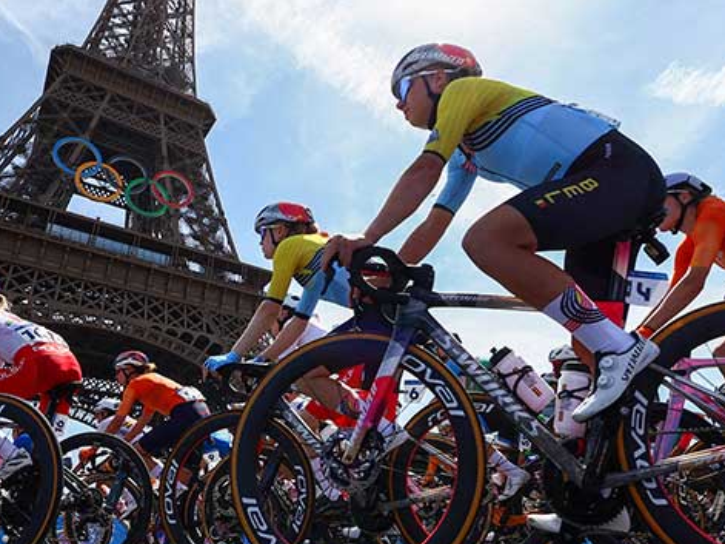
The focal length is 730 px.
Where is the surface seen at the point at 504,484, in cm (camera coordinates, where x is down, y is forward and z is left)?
(82, 283, -55)

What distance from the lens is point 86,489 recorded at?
5126mm

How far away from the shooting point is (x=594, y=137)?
2531 millimetres

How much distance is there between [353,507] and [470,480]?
22.9 inches

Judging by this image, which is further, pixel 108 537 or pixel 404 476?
pixel 108 537

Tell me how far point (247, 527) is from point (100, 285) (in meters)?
28.0

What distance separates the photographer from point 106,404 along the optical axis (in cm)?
865

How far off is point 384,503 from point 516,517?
0.70m

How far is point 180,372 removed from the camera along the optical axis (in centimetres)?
3108

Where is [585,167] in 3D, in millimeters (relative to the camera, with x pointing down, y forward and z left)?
(-370, 2501, -790)

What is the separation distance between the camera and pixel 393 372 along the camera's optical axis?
2.58 meters

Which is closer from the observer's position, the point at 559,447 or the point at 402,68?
the point at 559,447

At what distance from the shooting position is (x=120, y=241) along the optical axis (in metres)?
30.8

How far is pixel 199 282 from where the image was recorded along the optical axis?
1209 inches

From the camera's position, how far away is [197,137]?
3689 centimetres

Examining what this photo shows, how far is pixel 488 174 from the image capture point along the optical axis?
2881 millimetres

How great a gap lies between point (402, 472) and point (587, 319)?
1056 millimetres

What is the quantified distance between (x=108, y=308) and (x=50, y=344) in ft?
79.1

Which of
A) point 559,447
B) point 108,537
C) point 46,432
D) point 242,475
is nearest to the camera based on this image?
point 559,447

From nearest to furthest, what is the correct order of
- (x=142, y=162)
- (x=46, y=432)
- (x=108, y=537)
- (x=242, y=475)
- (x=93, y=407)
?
1. (x=242, y=475)
2. (x=46, y=432)
3. (x=108, y=537)
4. (x=93, y=407)
5. (x=142, y=162)

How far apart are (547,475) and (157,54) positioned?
1561 inches

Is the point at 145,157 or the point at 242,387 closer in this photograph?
the point at 242,387

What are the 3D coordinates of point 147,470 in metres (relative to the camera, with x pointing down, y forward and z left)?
(1.23, 4.83, 1.31)
